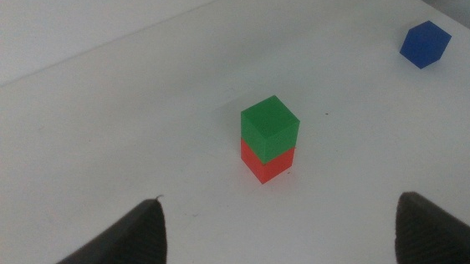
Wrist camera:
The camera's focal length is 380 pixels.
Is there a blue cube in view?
Yes, there is.
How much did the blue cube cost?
I can't tell the blue cube's price from the photo.
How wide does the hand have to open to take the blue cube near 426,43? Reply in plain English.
About 7.0 cm.
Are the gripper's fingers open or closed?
Open.
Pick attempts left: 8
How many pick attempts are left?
There are 8 pick attempts left.
